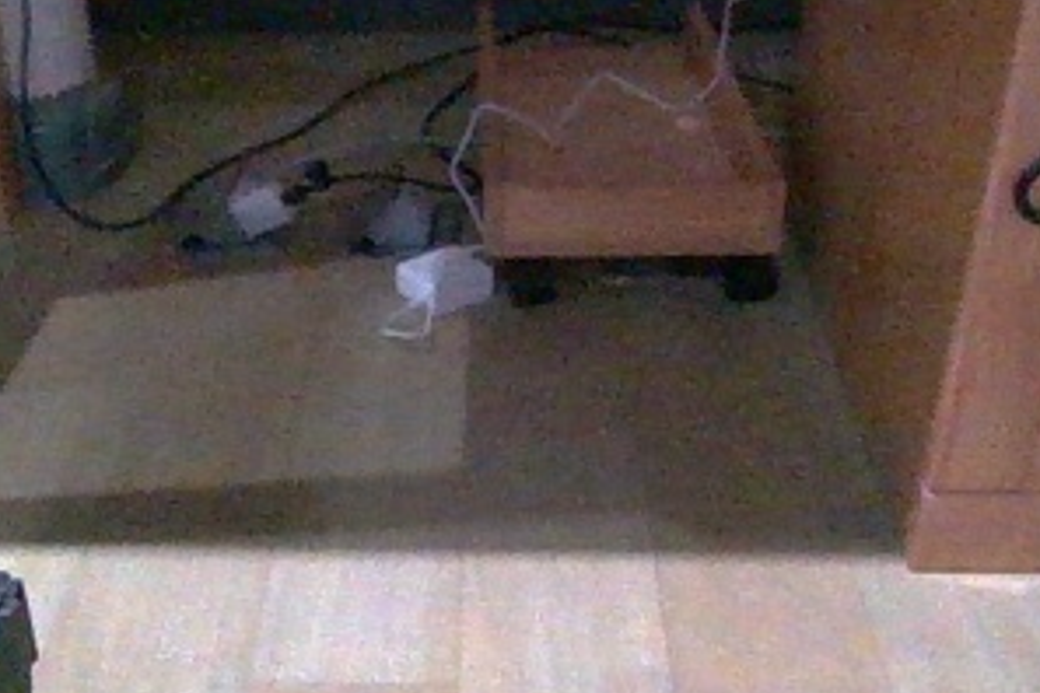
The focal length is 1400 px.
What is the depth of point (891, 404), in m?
0.948
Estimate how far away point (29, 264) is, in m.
1.253
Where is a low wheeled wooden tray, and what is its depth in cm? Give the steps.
Position in the image: (639, 180)
Edges: (480, 134), (757, 130)
Apparent size = √((757 − 480)² + (134 − 130)²) = 277 px
Physical size ≈ 25.1 cm
Distance = focal length × physical size / apparent size = 1400 × 25.1 / 277 = 126.9 cm
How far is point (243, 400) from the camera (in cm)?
107.8
